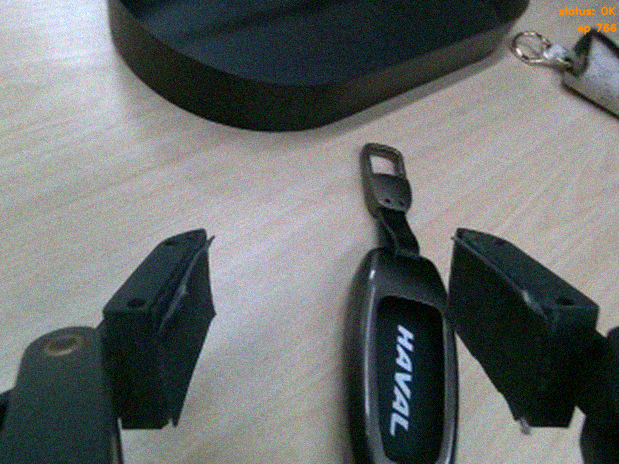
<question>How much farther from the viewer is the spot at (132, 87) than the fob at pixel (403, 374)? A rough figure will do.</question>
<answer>5 centimetres farther.</answer>
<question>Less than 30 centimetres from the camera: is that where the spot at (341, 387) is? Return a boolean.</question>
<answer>true</answer>
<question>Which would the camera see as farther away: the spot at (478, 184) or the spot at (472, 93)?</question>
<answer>Probably the spot at (472, 93).</answer>
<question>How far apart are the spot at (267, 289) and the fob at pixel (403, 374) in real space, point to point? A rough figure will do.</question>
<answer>roughly 6 centimetres</answer>
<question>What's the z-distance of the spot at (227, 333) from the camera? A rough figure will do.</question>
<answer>Estimated at 15 centimetres.</answer>
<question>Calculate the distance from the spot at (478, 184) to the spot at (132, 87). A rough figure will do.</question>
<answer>I'd say 18 centimetres.</answer>
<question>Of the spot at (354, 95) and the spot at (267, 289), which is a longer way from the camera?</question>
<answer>Looks like the spot at (354, 95).</answer>
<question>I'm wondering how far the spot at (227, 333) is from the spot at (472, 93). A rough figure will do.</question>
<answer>About 22 centimetres, straight-line.</answer>
